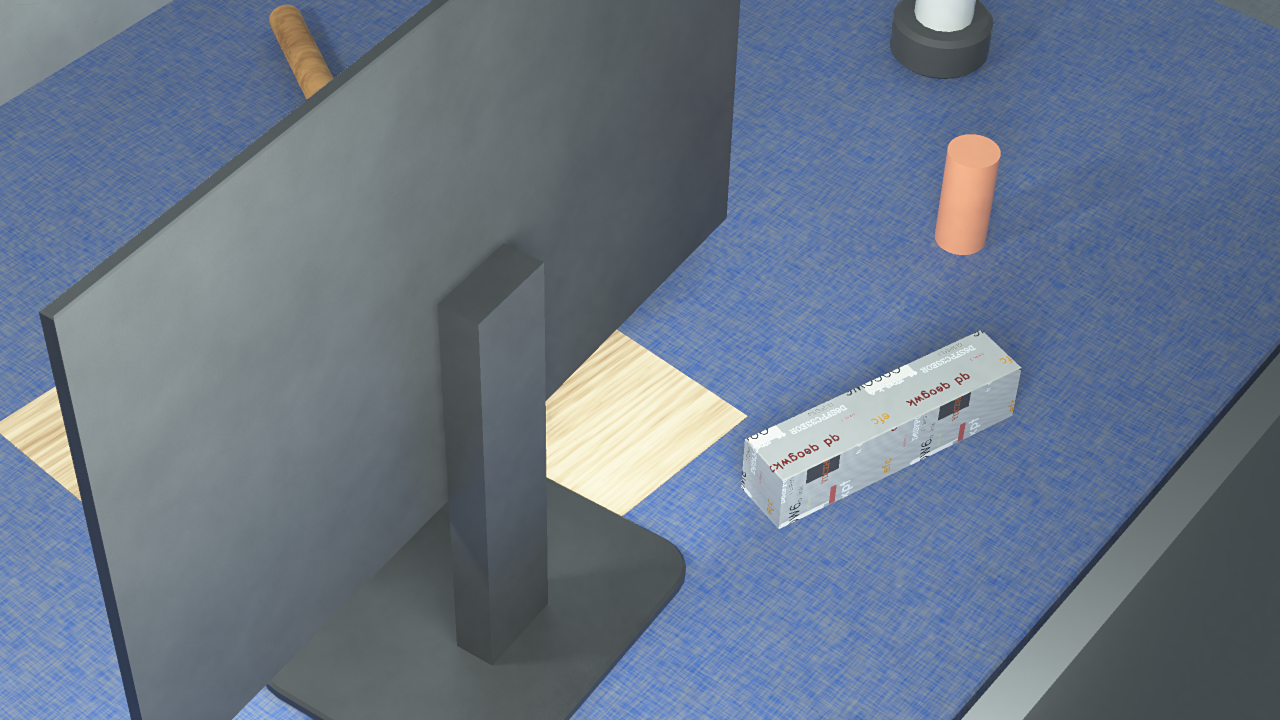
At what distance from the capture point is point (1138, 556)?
1.03 m

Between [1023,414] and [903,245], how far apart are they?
17.3cm

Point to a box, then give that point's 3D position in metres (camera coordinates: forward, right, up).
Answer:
(879, 428), at (1.397, 0.146, -0.042)

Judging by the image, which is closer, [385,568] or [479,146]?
[479,146]

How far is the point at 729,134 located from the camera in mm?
1348

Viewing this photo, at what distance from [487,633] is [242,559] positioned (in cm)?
24.7

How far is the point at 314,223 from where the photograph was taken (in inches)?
39.43

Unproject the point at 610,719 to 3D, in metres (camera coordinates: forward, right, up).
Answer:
(1.294, -0.017, -0.203)

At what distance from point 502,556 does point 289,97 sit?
1.825 ft

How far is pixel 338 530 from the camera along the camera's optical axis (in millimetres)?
1138

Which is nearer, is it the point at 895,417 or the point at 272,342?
the point at 272,342

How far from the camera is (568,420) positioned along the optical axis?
1458 millimetres

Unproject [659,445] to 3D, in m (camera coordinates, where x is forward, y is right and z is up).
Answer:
(1.444, 0.012, -0.054)

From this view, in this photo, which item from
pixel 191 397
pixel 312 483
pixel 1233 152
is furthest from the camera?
pixel 1233 152

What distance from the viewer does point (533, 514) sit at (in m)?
1.27

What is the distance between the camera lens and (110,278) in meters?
0.89

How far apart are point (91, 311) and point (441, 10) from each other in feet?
0.74

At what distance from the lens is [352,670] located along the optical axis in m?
1.30
